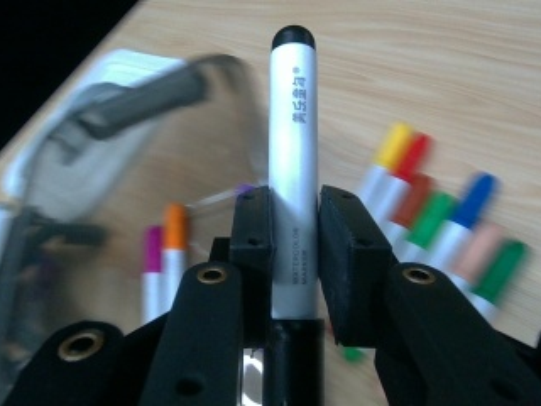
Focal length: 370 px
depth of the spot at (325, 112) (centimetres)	35
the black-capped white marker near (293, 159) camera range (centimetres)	10
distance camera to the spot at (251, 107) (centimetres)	20
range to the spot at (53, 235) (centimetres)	34
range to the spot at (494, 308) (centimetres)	23
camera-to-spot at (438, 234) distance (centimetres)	25
